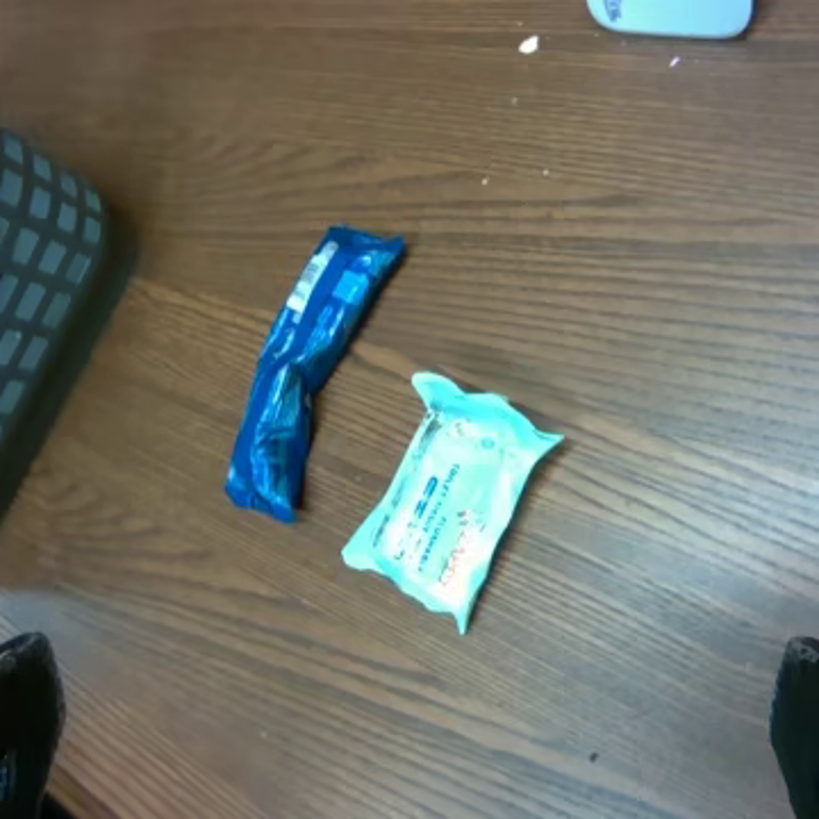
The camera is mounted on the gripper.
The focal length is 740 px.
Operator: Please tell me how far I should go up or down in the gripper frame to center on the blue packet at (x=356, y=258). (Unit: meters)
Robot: Go 0.033 meters down.
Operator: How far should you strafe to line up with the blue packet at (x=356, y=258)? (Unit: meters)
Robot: Looks like 0.037 meters left.
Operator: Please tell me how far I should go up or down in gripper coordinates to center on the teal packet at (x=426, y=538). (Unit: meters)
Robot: Move 0.158 meters down.
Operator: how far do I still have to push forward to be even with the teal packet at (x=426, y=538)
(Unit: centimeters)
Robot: 26.1 centimeters more.
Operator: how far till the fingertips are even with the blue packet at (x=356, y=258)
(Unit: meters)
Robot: I'd say 0.374 meters.
